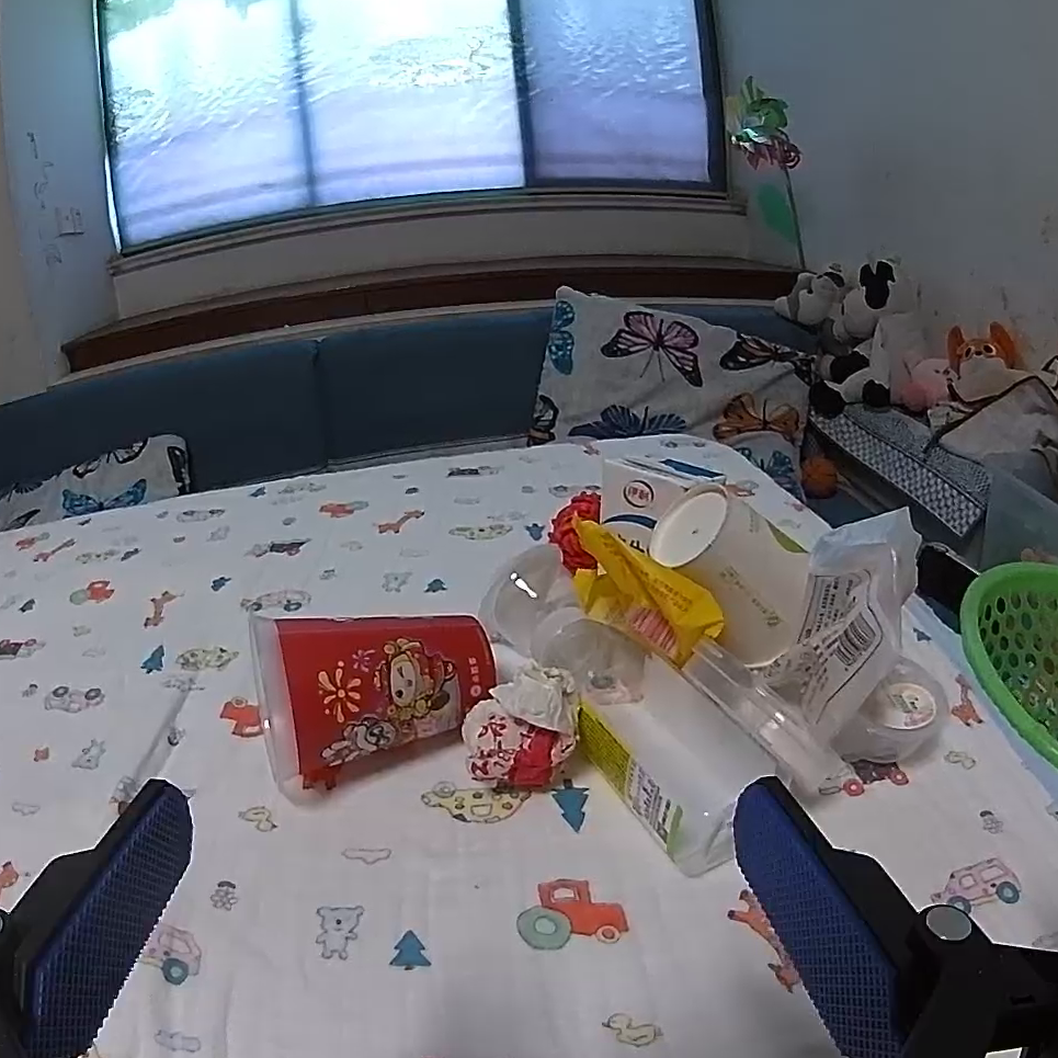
Question: If this photo were flipped upside down, would the crumpled red-and-white wrapper at (518, 740) appear above the white paper cup at (728, 564)?
Answer: Yes.

Question: On which side should I place a label so it sits over the white paper cup at (728, 564), left or right?
Answer: Right.

Question: To bring the crumpled red-and-white wrapper at (518, 740) horizontally closer to the white paper cup at (728, 564), is moving it leftward in the image the wrong way?
Answer: Yes.

